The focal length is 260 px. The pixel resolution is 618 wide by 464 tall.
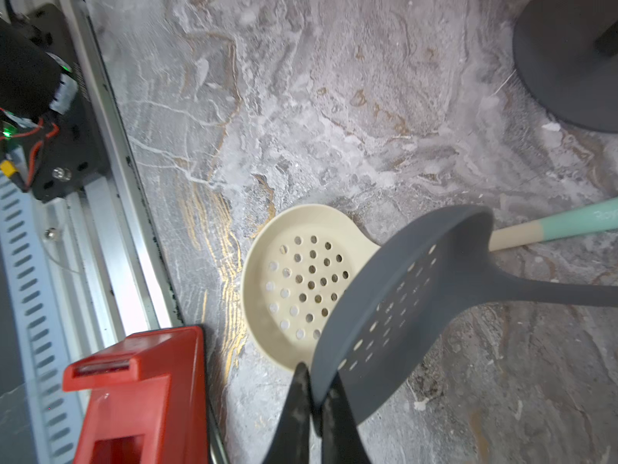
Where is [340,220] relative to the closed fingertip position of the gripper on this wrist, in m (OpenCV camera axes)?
(0.020, -0.058, 0.101)

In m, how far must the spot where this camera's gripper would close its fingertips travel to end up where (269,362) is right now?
0.124

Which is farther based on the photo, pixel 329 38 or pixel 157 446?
pixel 329 38

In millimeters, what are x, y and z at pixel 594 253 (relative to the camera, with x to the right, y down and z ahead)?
(211, 15, 184)

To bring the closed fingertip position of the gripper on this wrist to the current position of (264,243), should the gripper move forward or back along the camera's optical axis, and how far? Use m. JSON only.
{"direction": "forward", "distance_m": 0.099}

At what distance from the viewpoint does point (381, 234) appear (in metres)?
0.208

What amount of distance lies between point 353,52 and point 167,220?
0.734ft

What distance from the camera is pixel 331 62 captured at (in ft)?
0.779

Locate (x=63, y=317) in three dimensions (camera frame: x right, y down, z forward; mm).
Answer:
(-216, 70, 237)

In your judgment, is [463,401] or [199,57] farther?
[199,57]

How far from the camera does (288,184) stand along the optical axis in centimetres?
22.6

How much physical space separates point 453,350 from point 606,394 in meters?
0.099

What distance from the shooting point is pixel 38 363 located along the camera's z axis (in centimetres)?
23.3

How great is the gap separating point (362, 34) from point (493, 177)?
167mm

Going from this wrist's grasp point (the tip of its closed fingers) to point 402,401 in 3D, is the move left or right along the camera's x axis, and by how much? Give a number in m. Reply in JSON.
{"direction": "right", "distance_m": 0.064}

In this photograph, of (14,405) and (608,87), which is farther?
(14,405)

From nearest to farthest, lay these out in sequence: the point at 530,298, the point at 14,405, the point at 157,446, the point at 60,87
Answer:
the point at 157,446 → the point at 530,298 → the point at 14,405 → the point at 60,87

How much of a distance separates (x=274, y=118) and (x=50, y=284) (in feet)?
0.809

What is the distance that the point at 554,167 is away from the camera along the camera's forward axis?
0.645ft

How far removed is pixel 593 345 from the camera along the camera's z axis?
0.574 ft

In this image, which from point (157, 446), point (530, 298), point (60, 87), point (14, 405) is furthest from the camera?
point (60, 87)

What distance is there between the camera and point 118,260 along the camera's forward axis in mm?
241

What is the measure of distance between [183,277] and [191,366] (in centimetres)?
6.9

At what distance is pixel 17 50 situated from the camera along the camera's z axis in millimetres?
215

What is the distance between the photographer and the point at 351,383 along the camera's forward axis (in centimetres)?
12.1

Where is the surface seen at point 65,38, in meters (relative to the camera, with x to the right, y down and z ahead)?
(-0.253, -0.189, 0.276)
